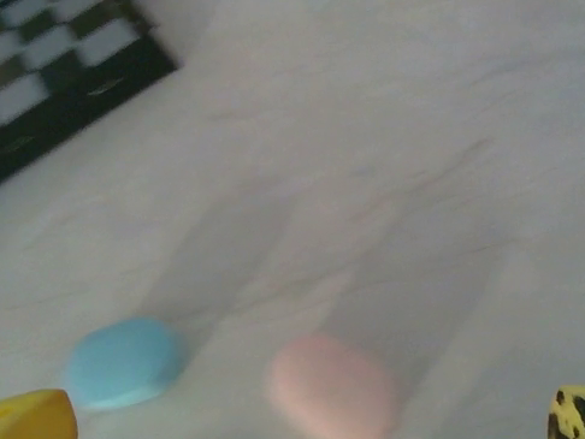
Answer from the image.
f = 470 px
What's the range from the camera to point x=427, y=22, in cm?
Approximately 34.7 centimeters.
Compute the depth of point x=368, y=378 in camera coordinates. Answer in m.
Point x=368, y=378 sits about 0.204 meters away.
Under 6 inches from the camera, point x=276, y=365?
No.
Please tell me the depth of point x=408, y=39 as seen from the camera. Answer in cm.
I'd estimate 34.2 centimeters.
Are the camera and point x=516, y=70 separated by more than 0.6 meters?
No.
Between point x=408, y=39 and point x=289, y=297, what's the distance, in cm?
I'd say 21.0 centimeters.
